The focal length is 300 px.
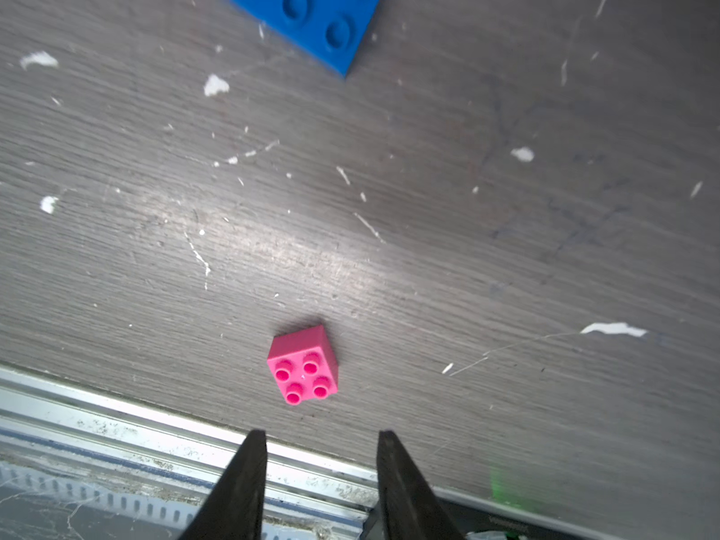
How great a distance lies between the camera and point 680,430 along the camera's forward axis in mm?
213

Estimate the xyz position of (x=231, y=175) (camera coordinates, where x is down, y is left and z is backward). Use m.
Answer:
(-0.042, 0.062, -0.140)

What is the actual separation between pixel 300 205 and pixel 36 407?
0.239 metres

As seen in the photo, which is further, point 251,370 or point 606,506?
point 606,506

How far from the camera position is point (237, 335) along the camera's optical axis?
17.6 centimetres

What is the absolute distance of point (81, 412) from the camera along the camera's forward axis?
0.196m

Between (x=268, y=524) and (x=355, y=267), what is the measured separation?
225mm

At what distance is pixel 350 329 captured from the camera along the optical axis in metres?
0.176

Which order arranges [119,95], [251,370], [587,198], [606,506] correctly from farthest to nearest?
[606,506], [251,370], [587,198], [119,95]

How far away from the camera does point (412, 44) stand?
0.123 meters

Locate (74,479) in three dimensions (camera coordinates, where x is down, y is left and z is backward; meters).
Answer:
(0.156, 0.227, -0.218)

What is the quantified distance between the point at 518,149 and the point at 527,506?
0.824ft

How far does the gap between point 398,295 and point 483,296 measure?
0.046 meters

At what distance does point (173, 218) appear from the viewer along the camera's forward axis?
0.146 metres

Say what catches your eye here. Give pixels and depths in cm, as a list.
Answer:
- pink brick (303, 370): 15.8 cm

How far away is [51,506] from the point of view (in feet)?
0.753

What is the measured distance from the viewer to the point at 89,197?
0.140 meters

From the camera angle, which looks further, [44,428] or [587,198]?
[44,428]
